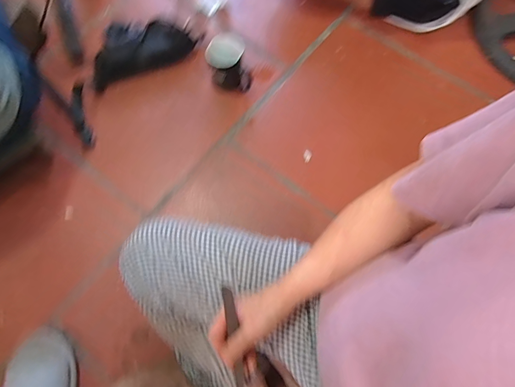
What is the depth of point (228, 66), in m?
0.712
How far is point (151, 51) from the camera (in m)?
0.760
